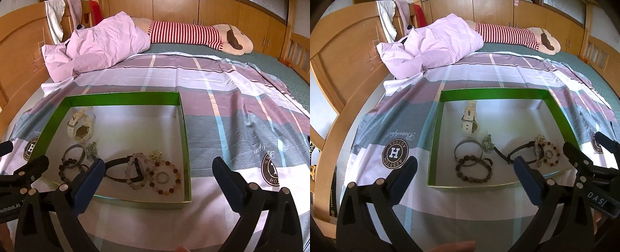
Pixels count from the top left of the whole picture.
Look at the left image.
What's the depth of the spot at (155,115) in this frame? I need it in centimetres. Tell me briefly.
Estimated at 30.3 cm.
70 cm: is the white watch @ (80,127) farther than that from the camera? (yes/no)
No
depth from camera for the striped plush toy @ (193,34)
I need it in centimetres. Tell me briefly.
Maybe 72.4 cm.
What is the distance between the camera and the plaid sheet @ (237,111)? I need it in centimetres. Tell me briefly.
Close to 29.0 cm.
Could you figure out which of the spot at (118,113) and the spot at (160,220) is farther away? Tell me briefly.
I'd go with the spot at (118,113).
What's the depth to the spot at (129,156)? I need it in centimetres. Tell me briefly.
About 21.6 cm.
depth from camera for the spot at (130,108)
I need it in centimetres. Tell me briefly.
Somewhere near 29.1 cm.
